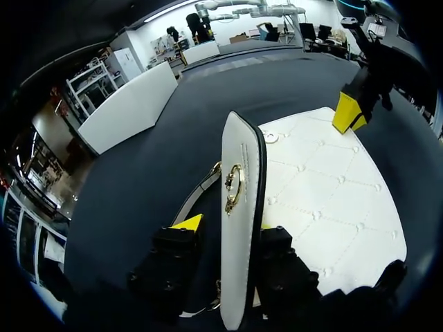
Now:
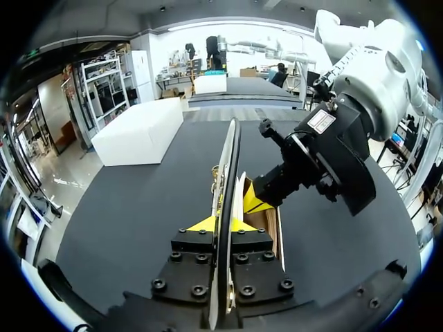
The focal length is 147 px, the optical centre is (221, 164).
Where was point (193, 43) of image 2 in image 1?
[174, 26]
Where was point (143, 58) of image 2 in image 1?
[128, 55]
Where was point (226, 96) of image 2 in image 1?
[220, 57]
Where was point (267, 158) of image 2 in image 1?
[285, 89]
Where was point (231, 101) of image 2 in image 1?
[227, 59]
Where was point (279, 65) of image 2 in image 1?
[268, 24]
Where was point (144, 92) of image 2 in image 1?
hidden
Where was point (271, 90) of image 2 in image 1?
[267, 44]
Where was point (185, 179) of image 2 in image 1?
[186, 131]
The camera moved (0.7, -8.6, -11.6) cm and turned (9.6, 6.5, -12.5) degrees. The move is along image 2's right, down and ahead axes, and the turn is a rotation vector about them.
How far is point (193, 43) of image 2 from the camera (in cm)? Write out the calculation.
Match in image 1: (174, 26)
Lens distortion: too large to triangulate
Depth: about 367.4 cm
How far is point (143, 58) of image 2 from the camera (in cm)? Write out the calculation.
Match in image 1: (128, 55)
Lens distortion: too large to triangulate
Depth: about 334.7 cm
